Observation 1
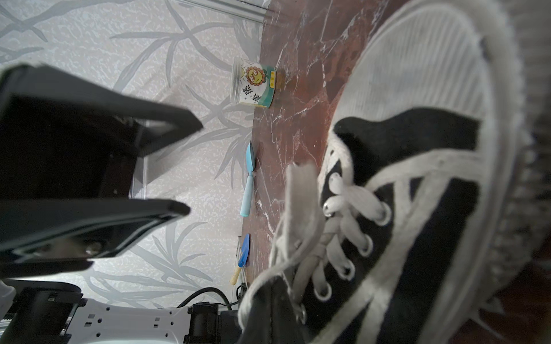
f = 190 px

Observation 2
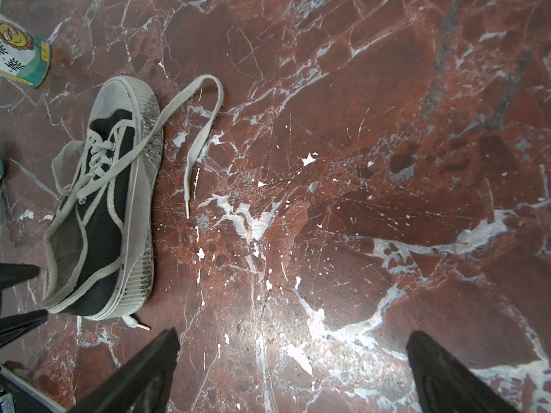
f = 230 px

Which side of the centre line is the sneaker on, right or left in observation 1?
right
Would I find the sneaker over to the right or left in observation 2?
left
